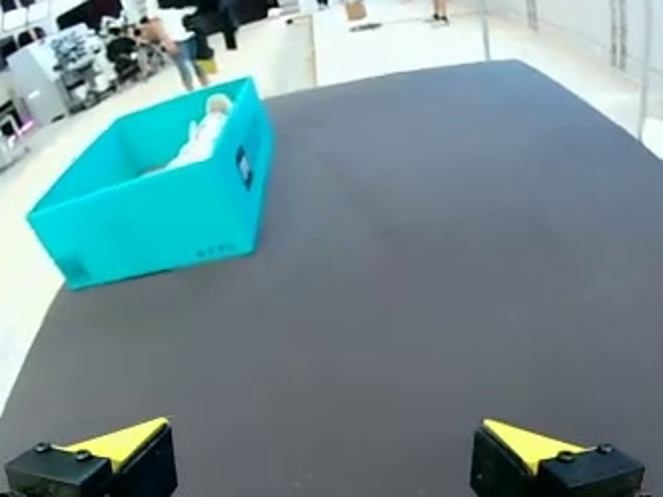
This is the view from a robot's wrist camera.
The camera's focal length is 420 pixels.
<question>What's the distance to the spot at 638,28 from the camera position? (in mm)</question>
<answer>It's about 2492 millimetres away.</answer>
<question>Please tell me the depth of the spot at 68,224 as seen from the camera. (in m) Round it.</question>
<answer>It's about 0.47 metres away.</answer>
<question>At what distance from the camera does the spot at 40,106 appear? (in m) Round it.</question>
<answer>The spot at 40,106 sits about 5.57 metres away.</answer>
